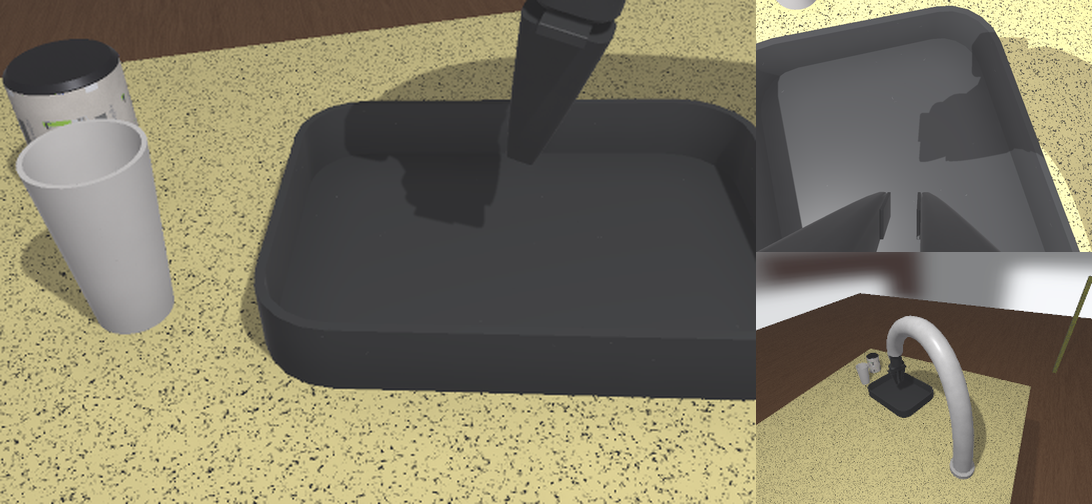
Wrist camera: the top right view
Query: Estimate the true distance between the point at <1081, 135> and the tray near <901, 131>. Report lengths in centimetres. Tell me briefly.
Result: Best guess: 19.4 centimetres.
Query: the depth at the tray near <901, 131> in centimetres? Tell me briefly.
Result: About 21.7 centimetres from the camera.
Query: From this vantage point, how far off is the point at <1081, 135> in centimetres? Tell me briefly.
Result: Somewhere near 23.6 centimetres.
